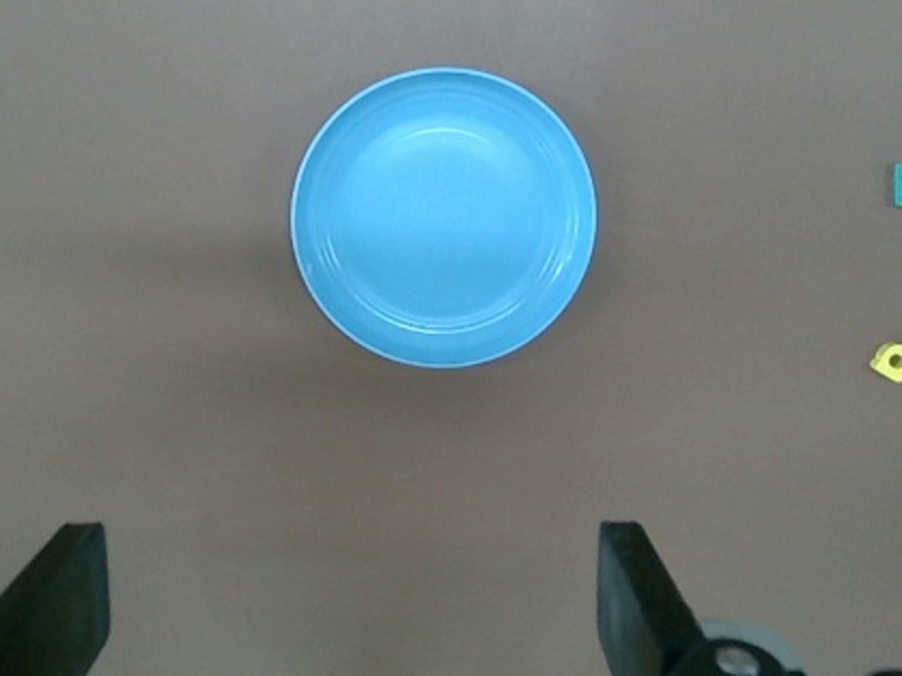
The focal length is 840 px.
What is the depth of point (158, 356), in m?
0.578
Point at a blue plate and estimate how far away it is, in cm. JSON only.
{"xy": [446, 199], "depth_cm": 55.7}
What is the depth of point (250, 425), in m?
0.587
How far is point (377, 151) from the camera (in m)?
0.550
